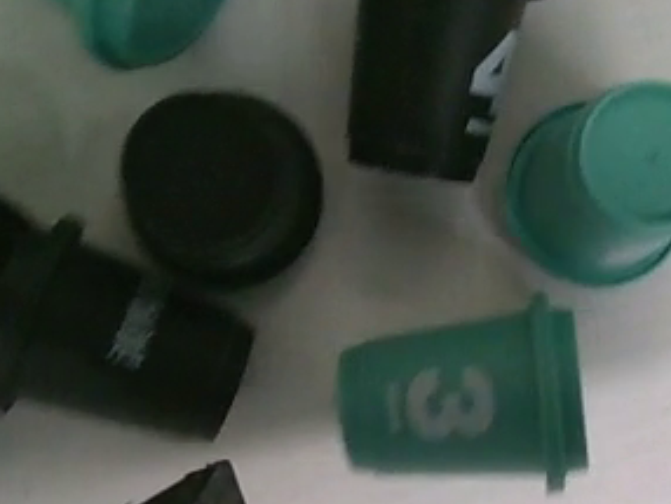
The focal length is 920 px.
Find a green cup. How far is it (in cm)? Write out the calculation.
Pixel: (477, 397)
Endpoints: (341, 413), (579, 390)
Size in the image = sqrt((579 - 341)**2 + (413 - 390)**2) = 239 px
Physical size ~ 4.1 cm
Distance = focal length * physical size / size in the image = 920 * 4.1 / 239 = 15.8 cm
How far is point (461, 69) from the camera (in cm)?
15.2
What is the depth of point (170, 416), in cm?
15.9
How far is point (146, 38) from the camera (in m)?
0.155
